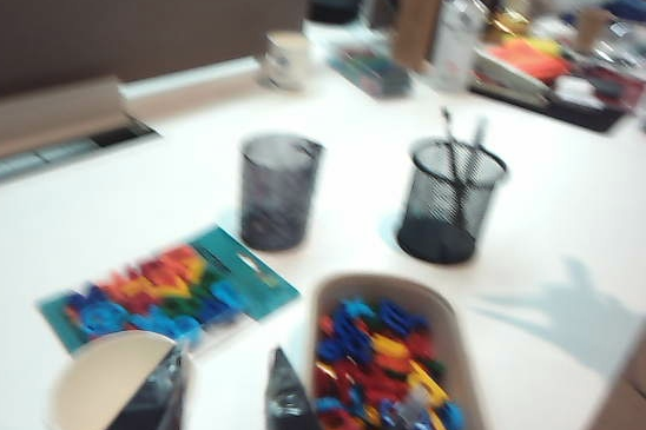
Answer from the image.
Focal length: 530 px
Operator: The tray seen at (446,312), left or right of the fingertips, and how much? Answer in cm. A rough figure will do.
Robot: 13 right
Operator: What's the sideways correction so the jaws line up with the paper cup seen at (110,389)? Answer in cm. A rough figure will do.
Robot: 9 left
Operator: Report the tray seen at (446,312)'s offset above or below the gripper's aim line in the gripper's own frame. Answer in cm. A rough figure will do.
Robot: 22 down
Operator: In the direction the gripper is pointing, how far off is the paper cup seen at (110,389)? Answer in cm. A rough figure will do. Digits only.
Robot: 14
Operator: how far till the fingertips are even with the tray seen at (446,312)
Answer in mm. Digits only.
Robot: 232
